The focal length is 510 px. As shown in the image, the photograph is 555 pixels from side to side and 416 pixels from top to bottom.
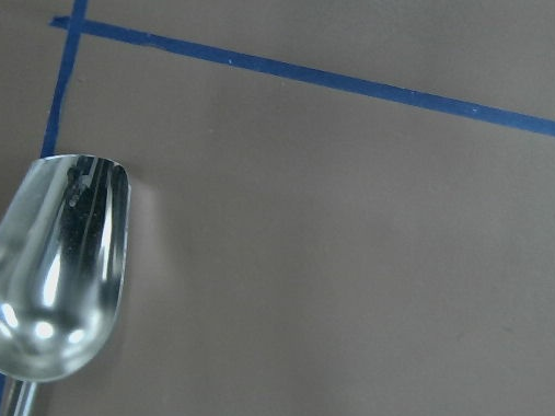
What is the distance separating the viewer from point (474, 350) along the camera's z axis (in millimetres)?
343

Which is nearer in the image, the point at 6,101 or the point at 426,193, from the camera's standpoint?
the point at 426,193

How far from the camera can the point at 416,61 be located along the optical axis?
34.2 centimetres

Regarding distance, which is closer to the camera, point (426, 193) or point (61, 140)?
point (426, 193)

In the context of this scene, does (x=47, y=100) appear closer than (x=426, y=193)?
No

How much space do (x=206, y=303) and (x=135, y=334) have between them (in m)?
0.056

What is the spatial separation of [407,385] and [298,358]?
78 mm

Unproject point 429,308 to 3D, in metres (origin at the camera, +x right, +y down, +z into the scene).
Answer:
(0.104, 0.069, 0.345)

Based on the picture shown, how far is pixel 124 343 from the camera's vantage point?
1.196 feet

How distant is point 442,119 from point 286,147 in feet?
0.354

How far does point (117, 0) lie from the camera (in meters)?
0.359

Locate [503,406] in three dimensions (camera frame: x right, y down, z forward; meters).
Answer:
(0.154, 0.136, 0.342)

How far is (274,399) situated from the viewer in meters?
0.355

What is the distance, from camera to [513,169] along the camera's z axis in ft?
1.108

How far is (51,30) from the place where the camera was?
363 millimetres

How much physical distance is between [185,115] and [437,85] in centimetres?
17.4

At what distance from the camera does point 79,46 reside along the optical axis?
1.188 ft

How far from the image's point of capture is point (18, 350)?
333 mm

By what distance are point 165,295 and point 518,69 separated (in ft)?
0.942

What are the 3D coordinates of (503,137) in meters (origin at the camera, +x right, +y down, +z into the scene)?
(0.152, -0.048, 0.338)

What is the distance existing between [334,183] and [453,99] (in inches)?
3.88
